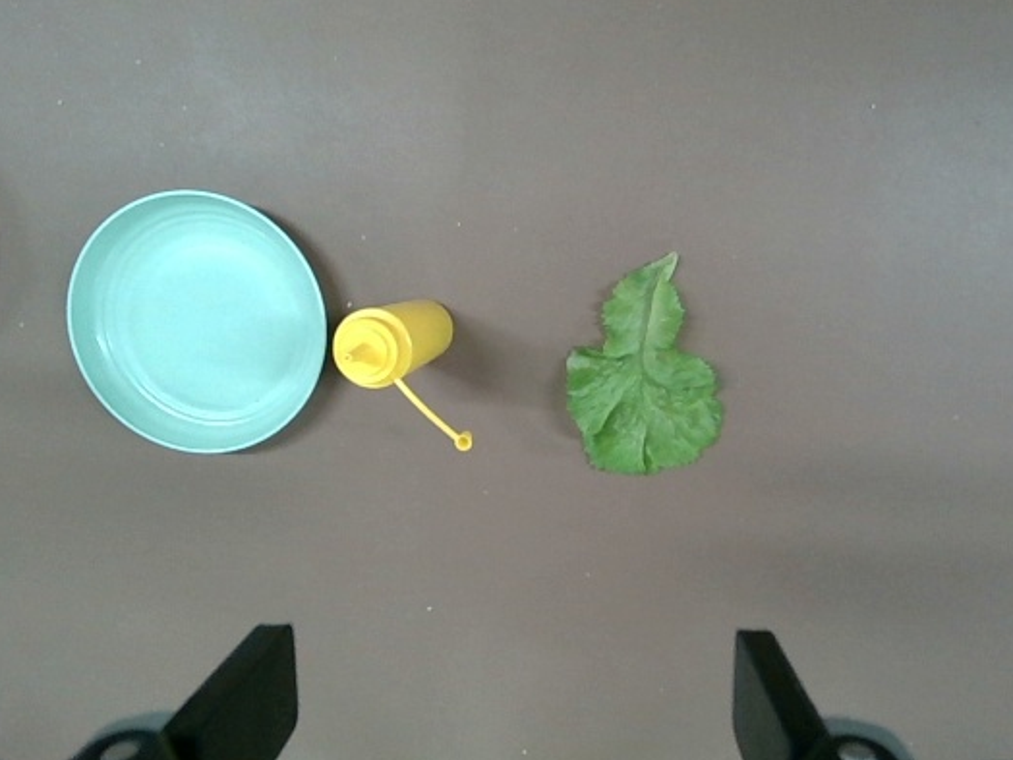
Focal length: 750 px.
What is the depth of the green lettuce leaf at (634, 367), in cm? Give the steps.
True size: about 14.0 cm
Edges: (611, 295), (666, 466)
Size in pixels = sqrt((666 - 611)^2 + (466 - 295)^2) = 180 px
Depth = focal length * true size / size in pixels = 750 * 14.0 / 180 = 58.3 cm
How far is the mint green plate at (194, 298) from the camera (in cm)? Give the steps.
True size: about 19.7 cm
Edges: (197, 192), (197, 451)
Size in pixels = 451 - 192 = 259 px
Depth = focal length * true size / size in pixels = 750 * 19.7 / 259 = 57.0 cm
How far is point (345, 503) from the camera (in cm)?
60.6
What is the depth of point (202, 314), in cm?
57.7
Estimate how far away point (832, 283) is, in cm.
56.5
